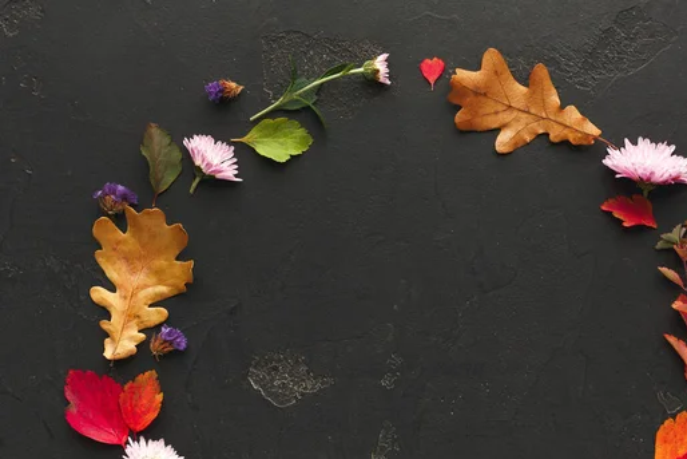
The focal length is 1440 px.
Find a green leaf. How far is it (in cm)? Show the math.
Location: (278, 139)
Opposite edges: (235, 138), (312, 139)
Span in the image = √((312 − 235)² + (139 − 138)²) = 77 px
Actual span ≈ 5.1 cm
Depth = focal length × actual span / span in the image = 1440 × 5.1 / 77 = 95.4 cm
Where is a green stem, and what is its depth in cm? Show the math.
Location: (302, 91)
Opposite edges: (249, 118), (364, 67)
Span in the image = √((364 − 249)² + (118 − 67)²) = 126 px
Actual span ≈ 8.4 cm
Depth = focal length × actual span / span in the image = 1440 × 8.4 / 126 = 96.0 cm
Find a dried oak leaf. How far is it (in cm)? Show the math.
Location: (138, 276)
Opposite edges: (119, 357), (154, 208)
Span in the image = √((154 − 119)² + (357 − 208)²) = 153 px
Actual span ≈ 10.0 cm
Depth = focal length × actual span / span in the image = 1440 × 10.0 / 153 = 94.1 cm
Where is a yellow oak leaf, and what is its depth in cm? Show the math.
Location: (516, 106)
Opposite edges: (451, 83), (598, 135)
Span in the image = √((598 − 451)² + (135 − 83)²) = 156 px
Actual span ≈ 10.5 cm
Depth = focal length × actual span / span in the image = 1440 × 10.5 / 156 = 96.9 cm
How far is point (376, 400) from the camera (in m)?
0.94
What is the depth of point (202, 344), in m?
0.94
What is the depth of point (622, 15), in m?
0.98
